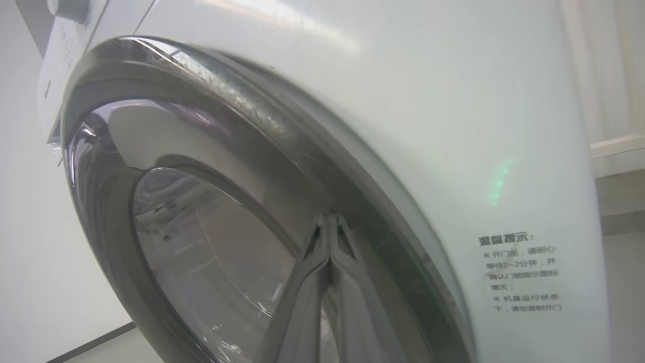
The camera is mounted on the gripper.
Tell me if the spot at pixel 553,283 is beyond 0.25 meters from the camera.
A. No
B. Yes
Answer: A
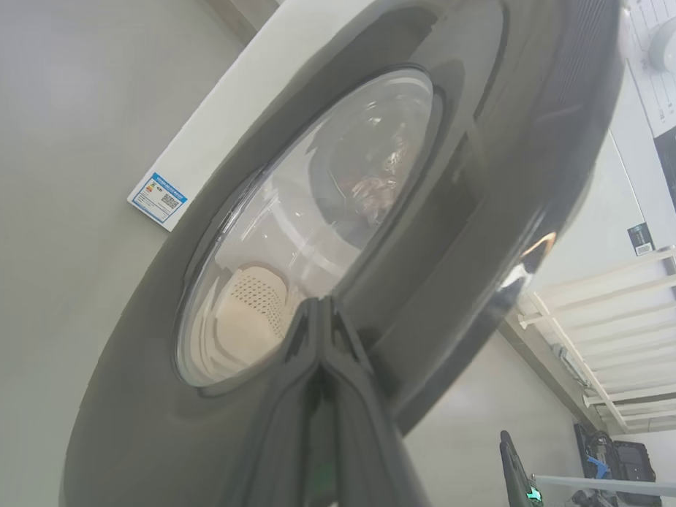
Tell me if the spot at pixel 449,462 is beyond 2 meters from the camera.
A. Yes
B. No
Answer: B
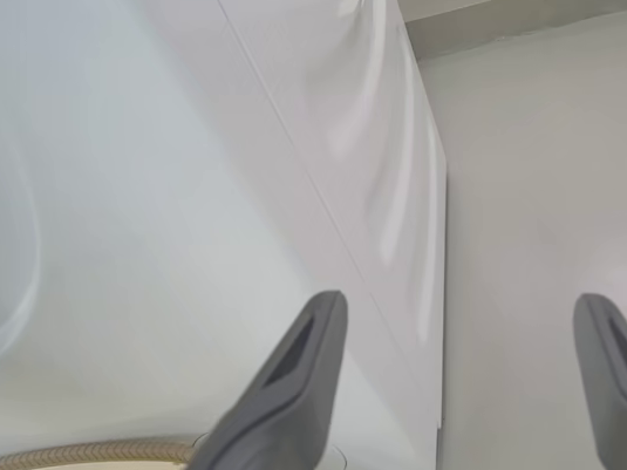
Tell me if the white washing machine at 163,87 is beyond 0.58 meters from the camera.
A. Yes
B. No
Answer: B
